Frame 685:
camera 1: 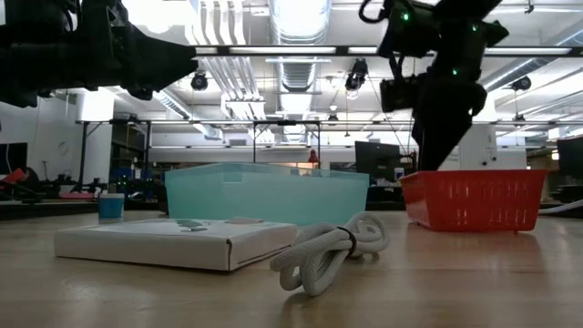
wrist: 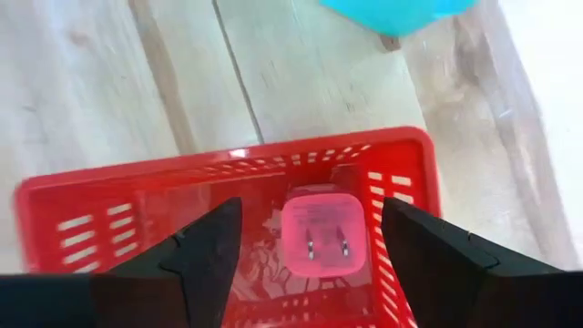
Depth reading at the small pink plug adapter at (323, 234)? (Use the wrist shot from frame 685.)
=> The image puts the small pink plug adapter at (323, 234) at a depth of 123 millimeters.
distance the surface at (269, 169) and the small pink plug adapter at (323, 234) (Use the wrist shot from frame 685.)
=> Between the surface at (269, 169) and the small pink plug adapter at (323, 234), the distance is 44 millimeters.
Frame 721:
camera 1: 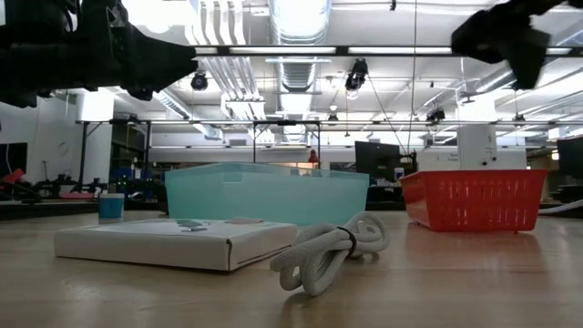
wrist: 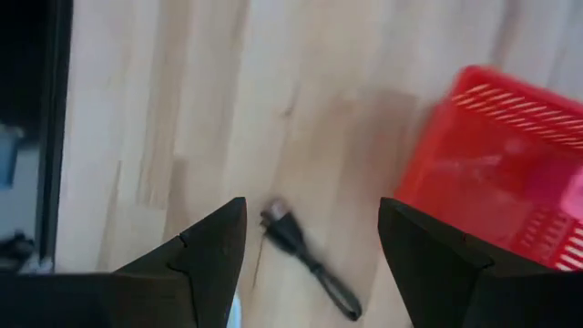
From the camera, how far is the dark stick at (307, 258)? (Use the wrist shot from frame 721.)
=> The camera sees the dark stick at (307, 258) at a depth of 235 millimeters.
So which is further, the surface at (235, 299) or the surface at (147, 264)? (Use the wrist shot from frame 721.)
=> Between the surface at (147, 264) and the surface at (235, 299), the one that lies farther from the camera is the surface at (235, 299).
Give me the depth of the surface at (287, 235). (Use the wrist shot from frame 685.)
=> In camera coordinates, the surface at (287, 235) has a depth of 124 millimeters.
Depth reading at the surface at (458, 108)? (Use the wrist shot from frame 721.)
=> The depth of the surface at (458, 108) is 213 millimeters.
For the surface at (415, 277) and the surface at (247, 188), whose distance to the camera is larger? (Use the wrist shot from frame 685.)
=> Comparing how far the surface at (415, 277) and the surface at (247, 188) are from the camera, the farther is the surface at (247, 188).
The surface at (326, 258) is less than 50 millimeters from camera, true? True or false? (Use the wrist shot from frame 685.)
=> false
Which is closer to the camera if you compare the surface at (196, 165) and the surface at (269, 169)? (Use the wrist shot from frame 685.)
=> When the surface at (196, 165) and the surface at (269, 169) are compared by distance to the camera, the closer is the surface at (196, 165).
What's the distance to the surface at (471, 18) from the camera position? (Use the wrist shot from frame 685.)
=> The surface at (471, 18) has a depth from the camera of 157 millimeters.
